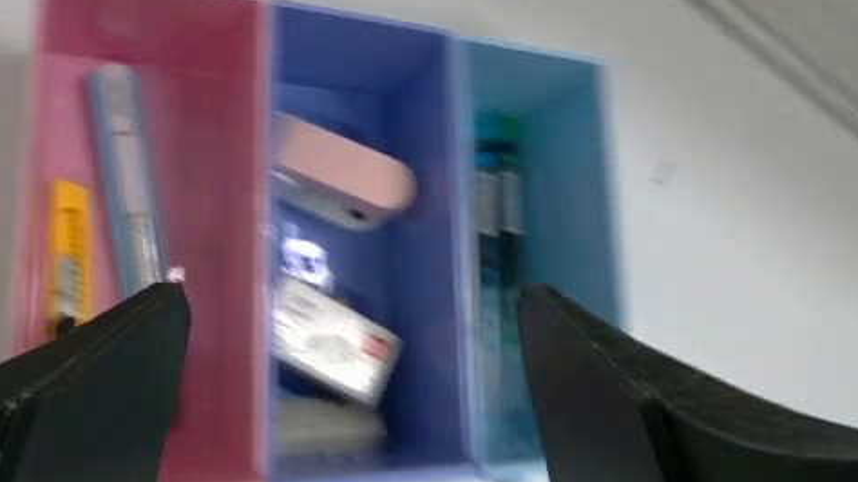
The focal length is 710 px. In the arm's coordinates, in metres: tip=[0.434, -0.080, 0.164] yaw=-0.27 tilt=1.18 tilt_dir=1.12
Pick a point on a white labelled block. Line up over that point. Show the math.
White labelled block: at (333, 336)
Going straight down, the gripper lands at: (252, 334)
Offset right in the image ≈ 0.039 m
Offset up in the image ≈ 0.004 m
Image right, in the arm's axes = (cos(yaw), sin(yaw)) = (cos(-0.27), sin(-0.27)) = (0.964, -0.267)
Image up, in the arm's axes = (-sin(yaw), cos(yaw)) = (0.267, 0.964)
Move = offset right × image right + offset up × image up = 0.039 × (0.964, -0.267) + 0.004 × (0.267, 0.964) = (0.039, -0.007) m
Goal = tip + move = (0.434, -0.080) + (0.039, -0.007) = (0.473, -0.087) m
Distance to move = √(0.039² + (-0.007)²) = 0.040 m
Already lined up (within 0.02 m)? 0.040 ≥ 0.02, so no
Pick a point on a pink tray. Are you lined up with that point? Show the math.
Pink tray: at (201, 401)
Going straight down, the gripper lands at: (252, 334)
Offset right in the image ≈ -0.005 m
Offset up in the image ≈ -0.020 m
Image right, in the arm's axes = (cos(yaw), sin(yaw)) = (cos(-0.27), sin(-0.27)) = (0.964, -0.267)
Image up, in the arm's axes = (-sin(yaw), cos(yaw)) = (0.267, 0.964)
Move = offset right × image right + offset up × image up = -0.005 × (0.964, -0.267) + (-0.020) × (0.267, 0.964) = (-0.010, -0.018) m
Goal = tip + move = (0.434, -0.080) + (-0.010, -0.018) = (0.424, -0.098) m
Distance to move = √((-0.010)² + (-0.018)²) = 0.021 m
Lined up (within 0.02 m)? 0.021 ≥ 0.02, so no
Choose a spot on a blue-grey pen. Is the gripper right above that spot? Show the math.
Blue-grey pen: at (123, 180)
Going straight down, the gripper lands at: (252, 334)
Offset right in the image ≈ -0.041 m
Offset up in the image ≈ 0.062 m
Image right, in the arm's axes = (cos(yaw), sin(yaw)) = (cos(-0.27), sin(-0.27)) = (0.964, -0.267)
Image up, in the arm's axes = (-sin(yaw), cos(yaw)) = (0.267, 0.964)
Move = offset right × image right + offset up × image up = -0.041 × (0.964, -0.267) + 0.062 × (0.267, 0.964) = (-0.023, 0.071) m
Goal = tip + move = (0.434, -0.080) + (-0.023, 0.071) = (0.411, -0.009) m
Distance to move = √((-0.023)² + 0.071²) = 0.075 m
Lined up (within 0.02 m)? 0.075 ≥ 0.02, so no
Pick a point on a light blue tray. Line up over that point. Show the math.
Light blue tray: at (572, 231)
Going straight down, the gripper lands at: (252, 334)
Offset right in the image ≈ 0.145 m
Offset up in the image ≈ 0.052 m
Image right, in the arm's axes = (cos(yaw), sin(yaw)) = (cos(-0.27), sin(-0.27)) = (0.964, -0.267)
Image up, in the arm's axes = (-sin(yaw), cos(yaw)) = (0.267, 0.964)
Move = offset right × image right + offset up × image up = 0.145 × (0.964, -0.267) + 0.052 × (0.267, 0.964) = (0.154, 0.011) m
Goal = tip + move = (0.434, -0.080) + (0.154, 0.011) = (0.588, -0.069) m
Distance to move = √(0.154² + 0.011²) = 0.154 m
Already lined up (within 0.02 m)? 0.154 ≥ 0.02, so no
